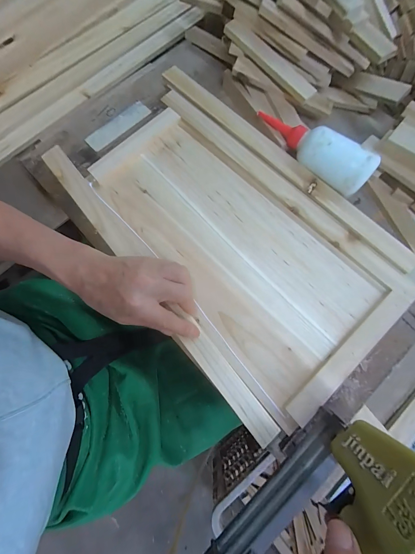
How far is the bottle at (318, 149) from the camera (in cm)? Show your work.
Edges: (257, 112), (370, 177)
Real size ≈ 17.7 cm
Apparent size = √((370 - 257)² + (177 - 112)²) = 130 px
Focal length ≈ 250 px
Distance from the camera = focal length · real size / apparent size = 250 · 17.7 / 130 = 34.0 cm
